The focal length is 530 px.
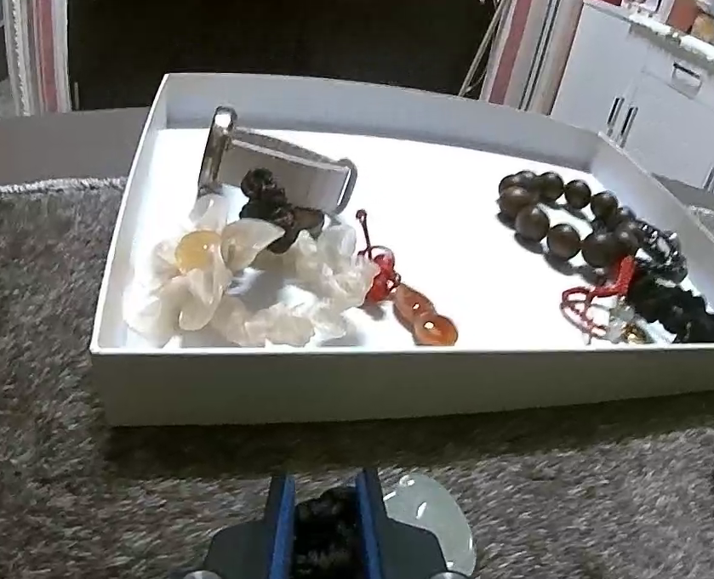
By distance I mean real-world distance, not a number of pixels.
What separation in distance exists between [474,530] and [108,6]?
1.782 m

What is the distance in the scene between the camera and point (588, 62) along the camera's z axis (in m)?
1.402

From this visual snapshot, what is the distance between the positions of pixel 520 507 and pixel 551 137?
31.5 cm

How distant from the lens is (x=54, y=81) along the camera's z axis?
4.438 ft

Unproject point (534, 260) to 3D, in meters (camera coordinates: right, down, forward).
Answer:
(0.093, -0.017, 0.267)

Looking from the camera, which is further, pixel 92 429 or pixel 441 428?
pixel 441 428

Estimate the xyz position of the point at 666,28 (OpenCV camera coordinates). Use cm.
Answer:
(80.7, -70.6, 107.7)

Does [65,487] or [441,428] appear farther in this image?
[441,428]

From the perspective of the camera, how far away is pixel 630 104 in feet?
4.120

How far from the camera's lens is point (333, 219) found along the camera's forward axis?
0.255m

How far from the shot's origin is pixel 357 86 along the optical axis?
334 millimetres

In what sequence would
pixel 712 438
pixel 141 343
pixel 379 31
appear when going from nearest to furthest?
pixel 141 343 → pixel 712 438 → pixel 379 31

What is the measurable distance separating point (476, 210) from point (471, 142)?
102 mm

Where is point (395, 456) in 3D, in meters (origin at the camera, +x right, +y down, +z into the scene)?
(0.012, 0.052, 0.158)

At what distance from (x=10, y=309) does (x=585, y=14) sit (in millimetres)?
1720

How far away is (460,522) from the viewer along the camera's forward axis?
0.441ft

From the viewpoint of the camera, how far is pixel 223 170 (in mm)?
226

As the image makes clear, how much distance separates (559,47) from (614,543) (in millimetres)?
1693

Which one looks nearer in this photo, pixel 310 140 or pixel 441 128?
pixel 310 140

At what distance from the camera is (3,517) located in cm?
11.2

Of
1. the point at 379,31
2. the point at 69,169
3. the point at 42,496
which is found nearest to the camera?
the point at 42,496

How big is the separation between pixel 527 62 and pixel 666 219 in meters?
1.516

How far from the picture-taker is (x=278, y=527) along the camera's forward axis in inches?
3.54
